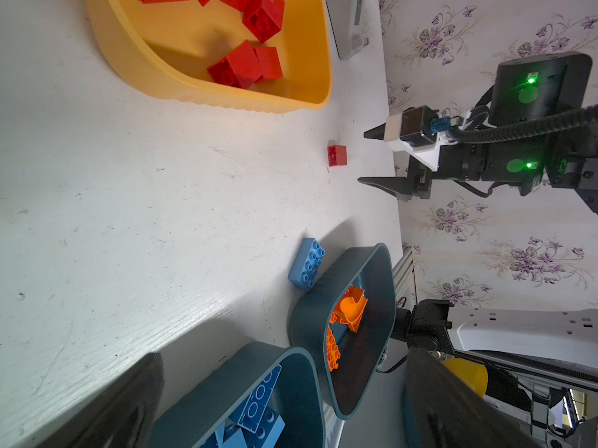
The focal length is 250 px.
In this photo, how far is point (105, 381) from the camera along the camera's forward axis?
0.181m

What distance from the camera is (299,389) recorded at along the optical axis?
29.2 centimetres

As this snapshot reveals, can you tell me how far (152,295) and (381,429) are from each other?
0.636 m

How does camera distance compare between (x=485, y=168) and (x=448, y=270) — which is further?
(x=448, y=270)

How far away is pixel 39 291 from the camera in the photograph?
152mm

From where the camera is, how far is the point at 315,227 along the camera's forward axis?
0.396 metres

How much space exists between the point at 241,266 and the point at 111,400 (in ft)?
0.705

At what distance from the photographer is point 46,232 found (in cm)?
15.5

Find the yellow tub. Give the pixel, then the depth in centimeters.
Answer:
[166,83], 16.9 centimeters

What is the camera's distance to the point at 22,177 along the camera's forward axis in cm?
14.7

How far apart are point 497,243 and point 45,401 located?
889mm

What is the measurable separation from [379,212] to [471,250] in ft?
1.118

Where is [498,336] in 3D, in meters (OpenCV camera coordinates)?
(0.315, 0.166, 0.413)

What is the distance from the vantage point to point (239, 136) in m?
0.279

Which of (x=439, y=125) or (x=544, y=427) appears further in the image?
(x=544, y=427)

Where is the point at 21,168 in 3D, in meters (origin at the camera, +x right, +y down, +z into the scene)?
(-0.170, -0.032, 0.146)

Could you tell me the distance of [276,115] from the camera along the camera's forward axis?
0.328 meters

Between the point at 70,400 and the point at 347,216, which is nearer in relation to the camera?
the point at 70,400
